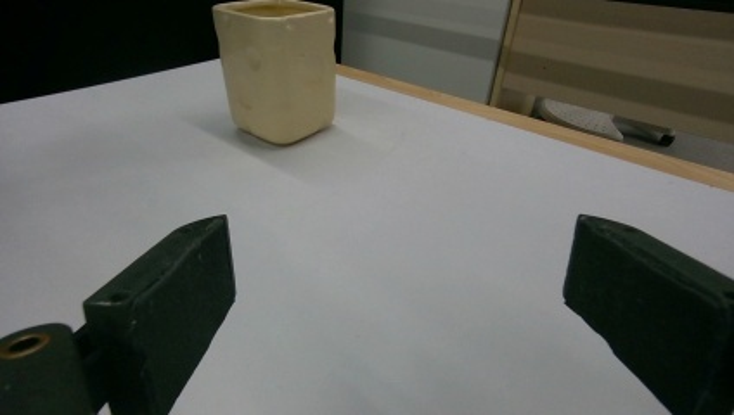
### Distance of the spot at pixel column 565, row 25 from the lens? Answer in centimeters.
Roughly 122.0 centimeters.

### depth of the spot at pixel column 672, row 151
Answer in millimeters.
1736 millimeters from the camera.

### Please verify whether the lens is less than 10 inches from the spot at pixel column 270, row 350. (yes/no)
Yes

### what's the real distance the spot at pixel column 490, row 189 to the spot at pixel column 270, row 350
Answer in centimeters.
Just about 20.5 centimeters.

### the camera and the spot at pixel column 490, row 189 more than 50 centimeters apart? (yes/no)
No

